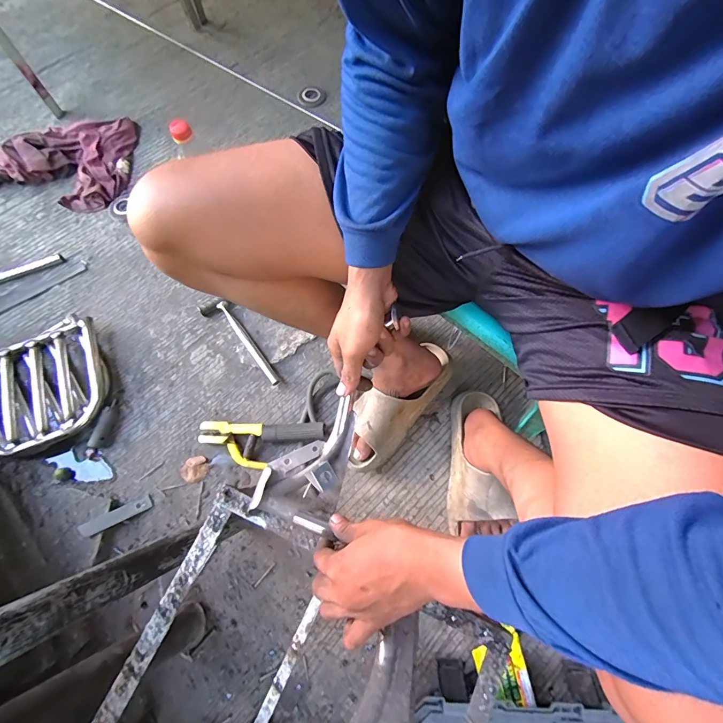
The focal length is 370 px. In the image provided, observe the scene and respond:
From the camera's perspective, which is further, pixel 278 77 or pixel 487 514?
pixel 278 77

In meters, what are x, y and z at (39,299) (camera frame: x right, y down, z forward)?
(-0.743, -0.143, 0.857)

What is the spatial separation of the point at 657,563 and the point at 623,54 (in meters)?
0.262

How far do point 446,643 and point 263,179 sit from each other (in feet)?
2.537

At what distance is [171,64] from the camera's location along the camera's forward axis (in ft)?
3.585

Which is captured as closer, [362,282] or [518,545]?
[518,545]

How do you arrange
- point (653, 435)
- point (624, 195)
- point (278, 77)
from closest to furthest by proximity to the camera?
point (624, 195) → point (653, 435) → point (278, 77)

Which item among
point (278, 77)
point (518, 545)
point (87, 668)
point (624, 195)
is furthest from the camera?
point (278, 77)

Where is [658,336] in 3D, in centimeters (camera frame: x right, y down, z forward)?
(26.3, -2.2, 32.8)

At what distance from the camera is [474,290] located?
0.445 metres

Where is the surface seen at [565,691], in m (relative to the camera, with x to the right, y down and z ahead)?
(0.331, 0.534, 0.601)

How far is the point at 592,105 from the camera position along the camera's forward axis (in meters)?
0.195

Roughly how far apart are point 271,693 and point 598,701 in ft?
1.724

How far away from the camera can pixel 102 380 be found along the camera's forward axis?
2.584ft

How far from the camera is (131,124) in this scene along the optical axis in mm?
989

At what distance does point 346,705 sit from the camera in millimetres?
617

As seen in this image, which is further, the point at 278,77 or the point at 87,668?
the point at 278,77

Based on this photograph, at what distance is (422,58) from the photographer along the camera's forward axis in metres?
0.314

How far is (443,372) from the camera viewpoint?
28.52 inches

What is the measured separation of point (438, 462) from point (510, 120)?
62.2cm

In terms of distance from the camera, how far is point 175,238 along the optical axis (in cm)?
40.8

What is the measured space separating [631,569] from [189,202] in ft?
1.592

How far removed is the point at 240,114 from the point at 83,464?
3.175 ft
